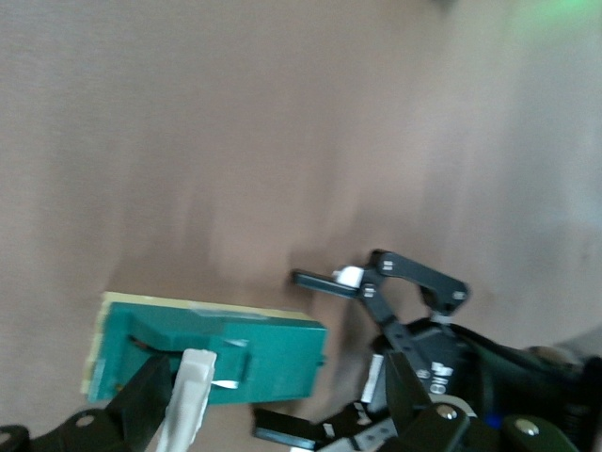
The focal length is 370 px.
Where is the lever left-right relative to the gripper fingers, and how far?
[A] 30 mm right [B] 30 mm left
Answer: [B]
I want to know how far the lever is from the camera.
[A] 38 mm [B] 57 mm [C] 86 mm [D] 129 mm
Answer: [D]
